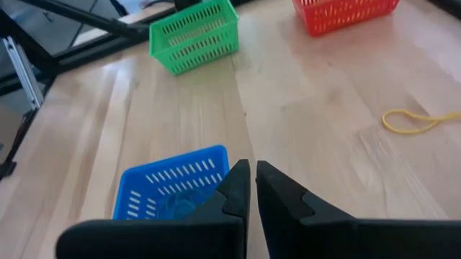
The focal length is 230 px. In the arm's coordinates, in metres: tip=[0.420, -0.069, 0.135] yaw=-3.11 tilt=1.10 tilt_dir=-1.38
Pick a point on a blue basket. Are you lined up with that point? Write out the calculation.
Blue basket: at (173, 188)
Where the gripper would land if lowered straight down: (289, 245)
Gap right in the image ≈ -0.115 m
Gap up in the image ≈ 0.063 m
Image right, in the arm's axes = (cos(yaw), sin(yaw)) = (cos(-3.11), sin(-3.11)) = (-1.000, -0.032)
Image up, in the arm's axes = (-sin(yaw), cos(yaw)) = (0.032, -1.000)
Move = gap right * image right + gap up * image up = -0.115 * (-1.000, -0.032) + 0.063 * (0.032, -1.000) = (0.117, -0.059) m
Goal = tip + move = (0.420, -0.069) + (0.117, -0.059) = (0.537, -0.128) m
Length of the move = sqrt(0.117^2 + (-0.059)^2) = 0.131 m
Lined up (within 0.02 m)? 0.131 >= 0.02, so no
